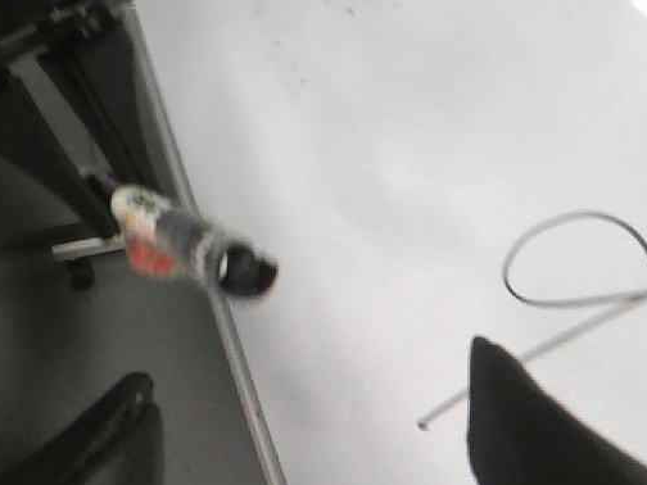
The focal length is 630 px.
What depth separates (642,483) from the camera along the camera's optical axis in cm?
7.5

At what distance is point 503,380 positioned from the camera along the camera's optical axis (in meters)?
0.103

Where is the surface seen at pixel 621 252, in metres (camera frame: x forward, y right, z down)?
(0.316, 0.146, 0.005)

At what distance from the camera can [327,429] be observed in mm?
429

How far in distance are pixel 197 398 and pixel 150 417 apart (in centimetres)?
112.6

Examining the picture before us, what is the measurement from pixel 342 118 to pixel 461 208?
0.123 m

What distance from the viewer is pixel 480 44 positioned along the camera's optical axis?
1.265ft

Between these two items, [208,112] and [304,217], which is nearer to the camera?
[304,217]

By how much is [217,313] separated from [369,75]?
22.8 cm

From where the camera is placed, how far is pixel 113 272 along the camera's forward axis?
1.306 m

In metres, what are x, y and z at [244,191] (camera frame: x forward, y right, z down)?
(0.522, -0.065, -0.042)

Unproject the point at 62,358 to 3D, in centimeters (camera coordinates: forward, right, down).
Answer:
(118.8, -49.3, 21.9)

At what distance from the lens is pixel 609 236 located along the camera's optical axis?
0.321 m

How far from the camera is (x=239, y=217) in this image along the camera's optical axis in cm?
52.2

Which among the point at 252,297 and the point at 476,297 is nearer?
the point at 252,297

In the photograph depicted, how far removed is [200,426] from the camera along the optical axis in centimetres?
115.1

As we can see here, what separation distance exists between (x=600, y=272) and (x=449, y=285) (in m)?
0.086

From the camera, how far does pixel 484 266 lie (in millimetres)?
365

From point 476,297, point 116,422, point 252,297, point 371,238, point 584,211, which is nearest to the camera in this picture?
point 116,422

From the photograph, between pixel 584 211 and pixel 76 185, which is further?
pixel 584 211

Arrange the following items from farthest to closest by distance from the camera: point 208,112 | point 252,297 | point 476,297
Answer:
point 208,112
point 476,297
point 252,297

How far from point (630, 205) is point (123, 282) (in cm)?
113.8
